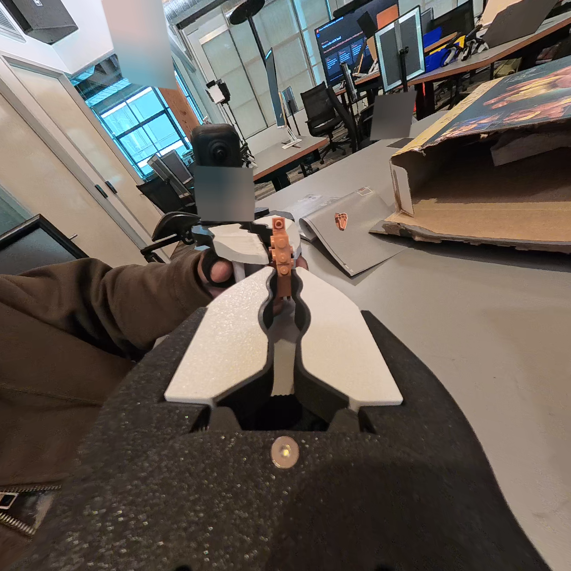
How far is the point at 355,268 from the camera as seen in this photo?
0.284 metres

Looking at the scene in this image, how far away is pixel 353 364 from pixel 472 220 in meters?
0.288

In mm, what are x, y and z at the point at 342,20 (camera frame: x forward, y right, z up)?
(4472, 1058, 4944)

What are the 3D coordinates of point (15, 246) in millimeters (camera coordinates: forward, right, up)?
(585, -659, 94)

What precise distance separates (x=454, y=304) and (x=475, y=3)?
8331 millimetres

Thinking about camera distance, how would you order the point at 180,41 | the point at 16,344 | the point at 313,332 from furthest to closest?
1. the point at 180,41
2. the point at 16,344
3. the point at 313,332

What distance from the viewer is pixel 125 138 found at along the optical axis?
15.080ft

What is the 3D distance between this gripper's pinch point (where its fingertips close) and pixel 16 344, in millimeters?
346

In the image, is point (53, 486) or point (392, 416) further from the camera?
point (53, 486)

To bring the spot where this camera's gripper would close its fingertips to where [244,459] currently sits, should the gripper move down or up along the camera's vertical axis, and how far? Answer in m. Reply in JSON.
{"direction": "down", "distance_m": 0.044}

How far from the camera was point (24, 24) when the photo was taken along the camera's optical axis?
260.4 cm

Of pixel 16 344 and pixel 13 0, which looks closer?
pixel 16 344

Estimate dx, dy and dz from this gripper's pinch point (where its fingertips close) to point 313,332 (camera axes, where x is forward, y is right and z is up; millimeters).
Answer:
(-59, 10, -25)

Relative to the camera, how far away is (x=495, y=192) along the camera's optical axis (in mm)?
291

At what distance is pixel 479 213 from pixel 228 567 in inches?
13.82

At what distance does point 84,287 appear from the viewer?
35.6 centimetres

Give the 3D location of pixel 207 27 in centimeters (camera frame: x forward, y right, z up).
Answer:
(493.8, -161.5, 531.8)

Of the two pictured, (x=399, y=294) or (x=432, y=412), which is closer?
(x=432, y=412)

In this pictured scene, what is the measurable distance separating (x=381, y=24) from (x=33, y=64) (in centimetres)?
560.4

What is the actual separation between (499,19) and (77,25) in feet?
14.626

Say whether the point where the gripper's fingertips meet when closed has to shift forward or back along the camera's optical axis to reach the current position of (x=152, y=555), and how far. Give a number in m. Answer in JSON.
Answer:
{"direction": "back", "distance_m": 0.107}

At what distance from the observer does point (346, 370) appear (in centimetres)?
7.2

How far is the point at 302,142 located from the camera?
6.498 feet

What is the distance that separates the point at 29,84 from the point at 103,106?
204.9cm

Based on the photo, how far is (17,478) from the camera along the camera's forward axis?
214 millimetres

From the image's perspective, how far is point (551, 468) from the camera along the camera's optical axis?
11.7 centimetres

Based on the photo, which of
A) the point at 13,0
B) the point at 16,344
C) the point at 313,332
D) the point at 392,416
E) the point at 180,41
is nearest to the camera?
the point at 392,416
